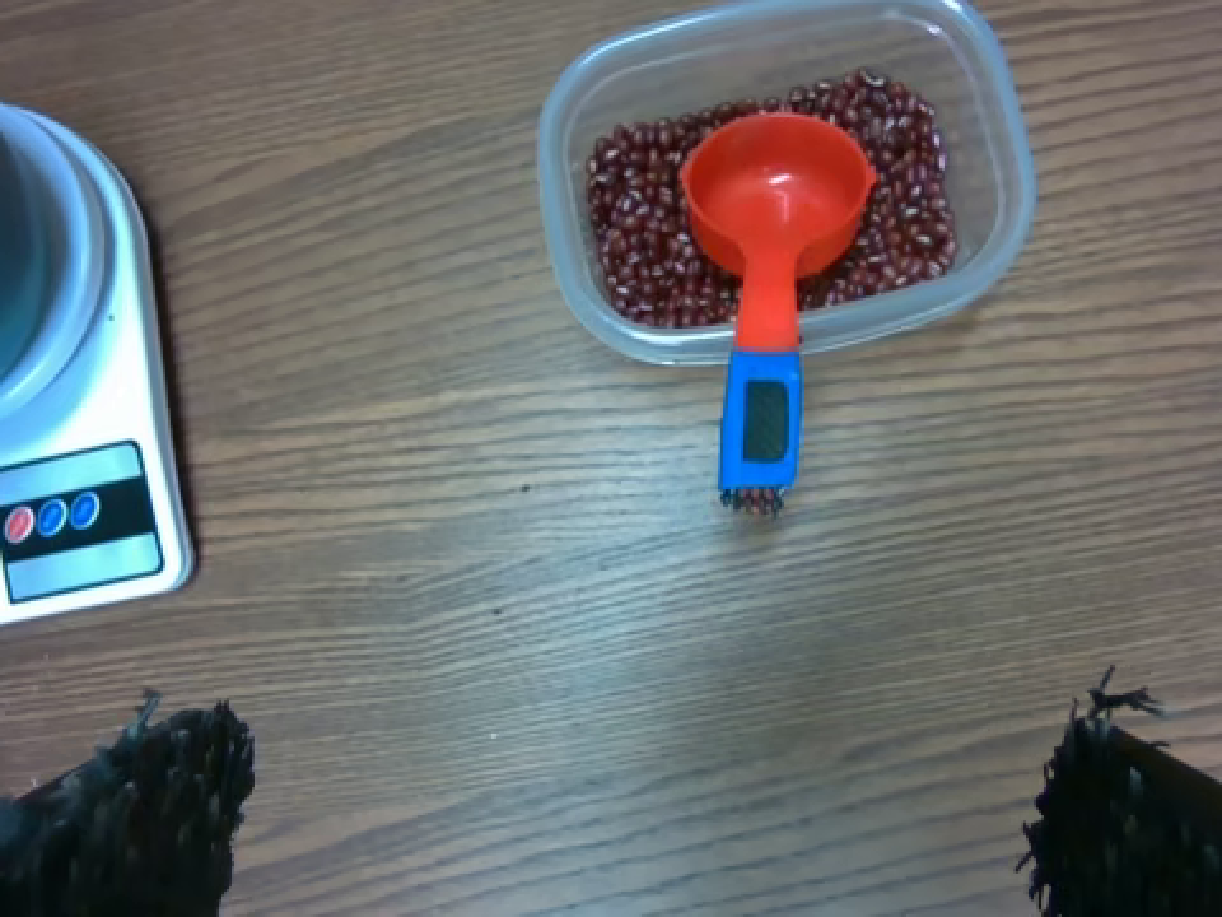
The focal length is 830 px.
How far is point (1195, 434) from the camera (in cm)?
32.3
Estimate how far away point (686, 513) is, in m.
0.334
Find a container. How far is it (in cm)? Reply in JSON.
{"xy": [749, 49], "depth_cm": 29.1}
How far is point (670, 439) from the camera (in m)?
0.338
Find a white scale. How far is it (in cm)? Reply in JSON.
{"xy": [14, 510], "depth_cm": 33.3}
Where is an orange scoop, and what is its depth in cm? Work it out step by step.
Location: (777, 174)
Edge pixels: (683, 184), (834, 262)
Size in the image = √((834 − 683)² + (262 − 184)²) = 170 px
Real size ≈ 6.1 cm
Depth = focal length × real size ÷ size in the image = 830 × 6.1 ÷ 170 = 29.8 cm
